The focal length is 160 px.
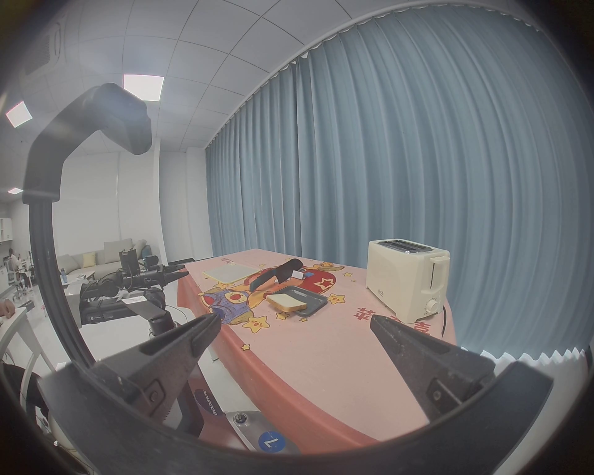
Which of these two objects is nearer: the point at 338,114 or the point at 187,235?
the point at 338,114

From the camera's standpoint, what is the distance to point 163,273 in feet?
1.272

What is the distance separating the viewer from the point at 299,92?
129.1 cm

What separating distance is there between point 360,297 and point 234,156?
8.986 ft

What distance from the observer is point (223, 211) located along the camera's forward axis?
2.935 m

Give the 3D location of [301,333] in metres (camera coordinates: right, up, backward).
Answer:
(0.010, -0.212, -0.320)

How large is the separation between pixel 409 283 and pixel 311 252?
124.2 cm

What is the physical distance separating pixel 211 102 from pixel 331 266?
2918mm

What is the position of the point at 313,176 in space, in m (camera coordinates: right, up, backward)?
(0.153, 0.560, -1.423)

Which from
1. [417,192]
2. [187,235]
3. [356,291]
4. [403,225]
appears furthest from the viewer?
[187,235]

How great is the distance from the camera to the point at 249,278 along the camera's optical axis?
65.1 centimetres

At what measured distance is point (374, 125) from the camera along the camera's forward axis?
0.971 m

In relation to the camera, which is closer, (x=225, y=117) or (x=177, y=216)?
(x=225, y=117)

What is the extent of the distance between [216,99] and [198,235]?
9.825ft

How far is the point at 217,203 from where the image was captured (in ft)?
10.303

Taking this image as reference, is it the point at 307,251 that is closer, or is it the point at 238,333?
the point at 238,333

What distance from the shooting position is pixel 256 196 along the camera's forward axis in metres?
2.068

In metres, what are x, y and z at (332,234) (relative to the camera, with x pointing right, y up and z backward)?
(0.313, 0.019, -1.398)

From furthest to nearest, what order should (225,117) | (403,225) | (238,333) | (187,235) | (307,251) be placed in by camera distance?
(187,235) > (225,117) > (307,251) > (403,225) > (238,333)

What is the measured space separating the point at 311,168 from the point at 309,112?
59.3 centimetres

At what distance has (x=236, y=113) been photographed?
7.314 feet

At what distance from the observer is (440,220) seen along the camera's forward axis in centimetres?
78.2

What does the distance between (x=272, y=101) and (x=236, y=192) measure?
1.437 m
